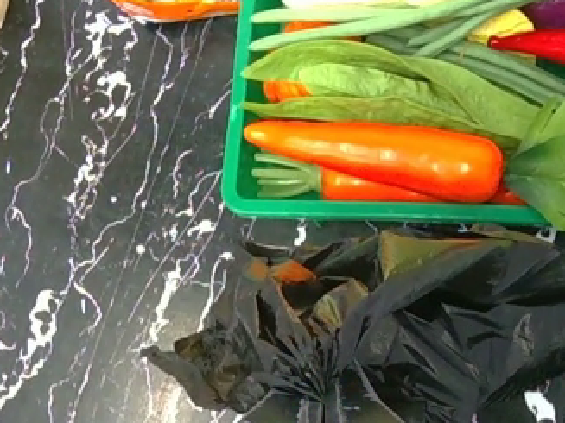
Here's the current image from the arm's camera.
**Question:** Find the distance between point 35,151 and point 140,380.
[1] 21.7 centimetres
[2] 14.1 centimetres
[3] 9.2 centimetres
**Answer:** [1] 21.7 centimetres

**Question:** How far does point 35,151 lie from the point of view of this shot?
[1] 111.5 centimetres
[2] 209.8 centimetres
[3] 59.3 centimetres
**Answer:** [3] 59.3 centimetres

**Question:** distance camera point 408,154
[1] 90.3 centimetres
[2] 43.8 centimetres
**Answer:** [2] 43.8 centimetres

